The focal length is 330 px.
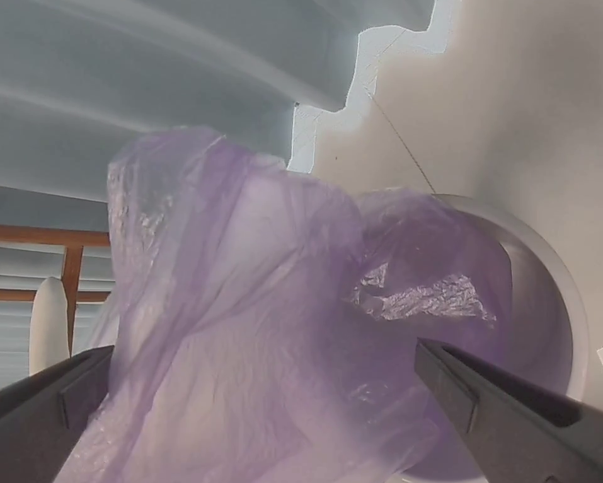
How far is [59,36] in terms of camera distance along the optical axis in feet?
0.968

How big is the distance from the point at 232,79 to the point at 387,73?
0.271 meters

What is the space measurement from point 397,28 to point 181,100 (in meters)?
0.399

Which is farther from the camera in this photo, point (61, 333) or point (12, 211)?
point (12, 211)

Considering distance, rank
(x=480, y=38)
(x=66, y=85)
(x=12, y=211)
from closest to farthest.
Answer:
(x=66, y=85) → (x=480, y=38) → (x=12, y=211)

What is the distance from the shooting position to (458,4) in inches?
16.65

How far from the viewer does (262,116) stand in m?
0.563

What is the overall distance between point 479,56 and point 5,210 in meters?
0.890

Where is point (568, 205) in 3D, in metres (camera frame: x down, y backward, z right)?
(-0.032, -0.340, 0.329)

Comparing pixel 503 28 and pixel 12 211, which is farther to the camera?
pixel 12 211

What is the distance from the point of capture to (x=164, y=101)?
42.9 centimetres

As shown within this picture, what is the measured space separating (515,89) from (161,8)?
46.6cm

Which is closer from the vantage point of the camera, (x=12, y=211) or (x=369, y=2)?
(x=369, y=2)

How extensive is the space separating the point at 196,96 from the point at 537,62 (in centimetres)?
50.7

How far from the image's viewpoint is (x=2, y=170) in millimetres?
392

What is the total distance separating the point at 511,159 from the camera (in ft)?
1.282

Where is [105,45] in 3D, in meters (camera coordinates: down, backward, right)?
(-0.258, -0.340, -0.263)

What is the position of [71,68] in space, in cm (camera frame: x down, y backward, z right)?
(-21.7, -32.1, -29.7)

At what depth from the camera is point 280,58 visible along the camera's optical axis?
411 millimetres

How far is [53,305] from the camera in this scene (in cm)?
40.7

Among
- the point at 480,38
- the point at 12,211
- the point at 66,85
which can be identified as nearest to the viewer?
the point at 66,85

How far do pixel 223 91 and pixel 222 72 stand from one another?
3.2cm

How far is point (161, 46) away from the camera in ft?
1.260
